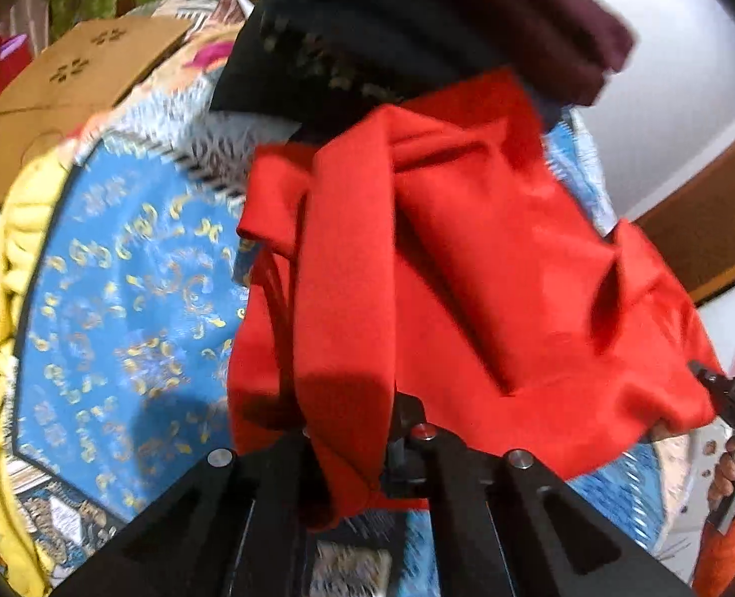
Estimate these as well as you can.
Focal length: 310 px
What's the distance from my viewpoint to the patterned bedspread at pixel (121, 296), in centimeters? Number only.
11.5
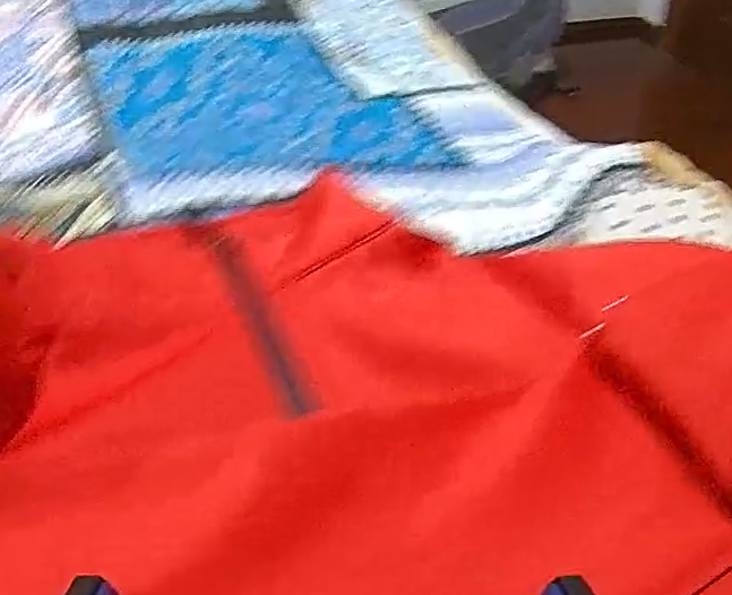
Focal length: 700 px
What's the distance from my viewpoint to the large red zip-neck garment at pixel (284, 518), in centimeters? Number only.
24.3
